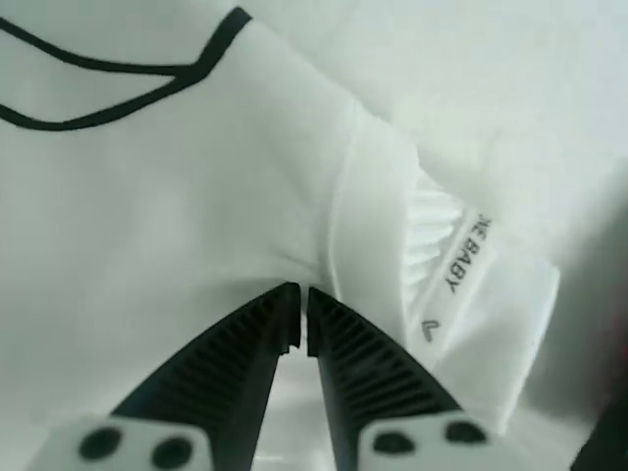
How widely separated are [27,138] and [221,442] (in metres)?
0.10

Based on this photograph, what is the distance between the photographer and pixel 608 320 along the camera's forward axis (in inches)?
5.69

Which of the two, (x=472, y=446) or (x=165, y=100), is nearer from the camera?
(x=472, y=446)

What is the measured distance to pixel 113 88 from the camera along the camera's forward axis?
11.8 centimetres

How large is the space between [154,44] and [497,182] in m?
0.10

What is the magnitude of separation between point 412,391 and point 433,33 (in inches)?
3.71

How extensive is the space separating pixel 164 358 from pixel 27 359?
0.04 meters

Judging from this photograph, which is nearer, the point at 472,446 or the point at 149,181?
the point at 472,446

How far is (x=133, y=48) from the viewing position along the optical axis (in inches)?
4.59

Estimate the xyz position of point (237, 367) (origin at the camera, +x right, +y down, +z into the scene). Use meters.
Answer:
(-0.019, 0.029, 0.096)

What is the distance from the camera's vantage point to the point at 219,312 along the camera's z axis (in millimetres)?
135

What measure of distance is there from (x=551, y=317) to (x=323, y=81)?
102 mm

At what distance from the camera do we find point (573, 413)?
0.493 feet

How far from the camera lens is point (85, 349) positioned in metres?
0.13

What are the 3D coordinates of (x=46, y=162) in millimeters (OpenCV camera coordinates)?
(-76, -20, 121)

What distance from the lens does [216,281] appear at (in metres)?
0.13

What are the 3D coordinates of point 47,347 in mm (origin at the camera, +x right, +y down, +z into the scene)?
(-82, 33, 131)

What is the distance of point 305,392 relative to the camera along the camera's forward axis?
0.461ft

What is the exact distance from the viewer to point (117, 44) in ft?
0.38

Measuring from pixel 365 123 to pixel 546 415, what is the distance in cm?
11.4
